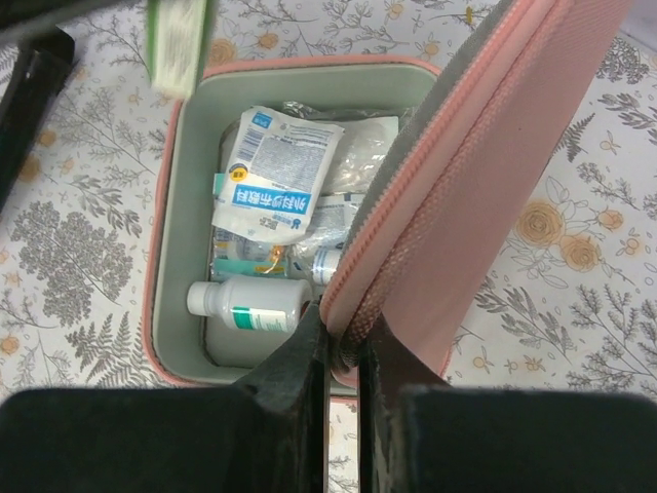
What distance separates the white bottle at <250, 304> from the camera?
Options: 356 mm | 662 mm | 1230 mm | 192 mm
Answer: 356 mm
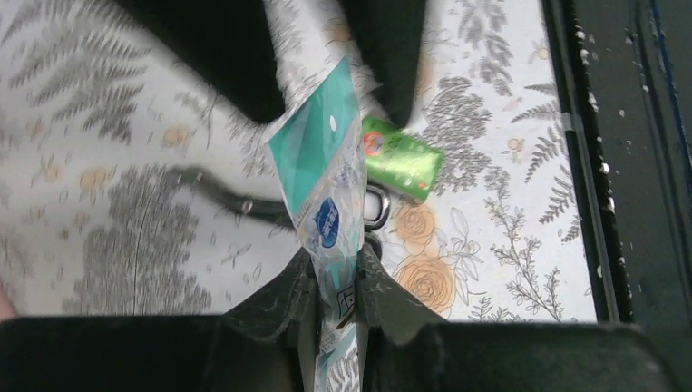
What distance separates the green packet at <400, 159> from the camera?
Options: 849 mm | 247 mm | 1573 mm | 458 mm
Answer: 247 mm
